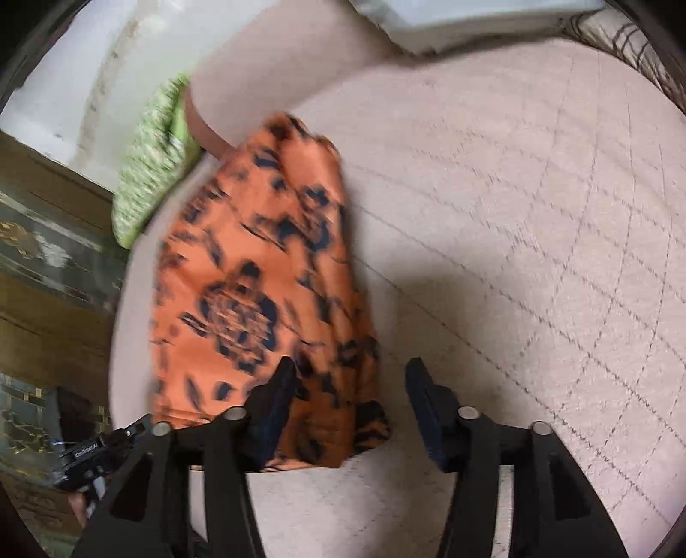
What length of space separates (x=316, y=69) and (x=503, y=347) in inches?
18.20

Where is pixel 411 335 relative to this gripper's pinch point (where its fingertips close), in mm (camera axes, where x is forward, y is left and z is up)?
(20, -38, 11)

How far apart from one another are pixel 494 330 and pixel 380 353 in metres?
0.069

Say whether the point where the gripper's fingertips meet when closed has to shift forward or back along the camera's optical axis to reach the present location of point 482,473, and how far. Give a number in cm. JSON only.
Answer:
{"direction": "back", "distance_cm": 8.1}

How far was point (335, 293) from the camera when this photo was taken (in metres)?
0.150

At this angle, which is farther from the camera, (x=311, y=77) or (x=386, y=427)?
(x=311, y=77)

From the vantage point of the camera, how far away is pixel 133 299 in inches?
21.16

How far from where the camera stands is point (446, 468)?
6.2cm

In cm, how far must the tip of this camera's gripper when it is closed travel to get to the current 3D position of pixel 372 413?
3.8

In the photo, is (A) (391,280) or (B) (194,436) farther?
(A) (391,280)

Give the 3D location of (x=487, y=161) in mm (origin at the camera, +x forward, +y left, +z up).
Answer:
(143, -96, 88)

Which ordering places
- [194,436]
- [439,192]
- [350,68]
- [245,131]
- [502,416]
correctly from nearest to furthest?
[194,436] < [502,416] < [439,192] < [350,68] < [245,131]

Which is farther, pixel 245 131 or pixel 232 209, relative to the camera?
pixel 245 131

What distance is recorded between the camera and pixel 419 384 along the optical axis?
91 millimetres

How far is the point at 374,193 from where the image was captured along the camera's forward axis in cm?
19.3

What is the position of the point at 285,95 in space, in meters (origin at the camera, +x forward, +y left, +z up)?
(0.367, 0.106, 0.352)

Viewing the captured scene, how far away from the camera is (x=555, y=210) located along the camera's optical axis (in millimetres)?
112

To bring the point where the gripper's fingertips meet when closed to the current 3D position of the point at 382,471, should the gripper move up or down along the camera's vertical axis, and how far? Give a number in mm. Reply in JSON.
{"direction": "down", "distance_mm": 74}

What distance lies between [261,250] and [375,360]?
10.0 cm

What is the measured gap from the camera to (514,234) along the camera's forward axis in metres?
0.128

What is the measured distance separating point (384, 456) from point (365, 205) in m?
0.176

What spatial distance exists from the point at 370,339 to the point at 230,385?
0.095 meters

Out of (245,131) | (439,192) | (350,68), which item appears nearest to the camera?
(439,192)

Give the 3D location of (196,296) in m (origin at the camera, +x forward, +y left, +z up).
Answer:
(0.172, 0.109, -0.004)

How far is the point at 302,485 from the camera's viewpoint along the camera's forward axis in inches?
6.11

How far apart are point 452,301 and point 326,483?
147 mm

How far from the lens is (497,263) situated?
13.1cm
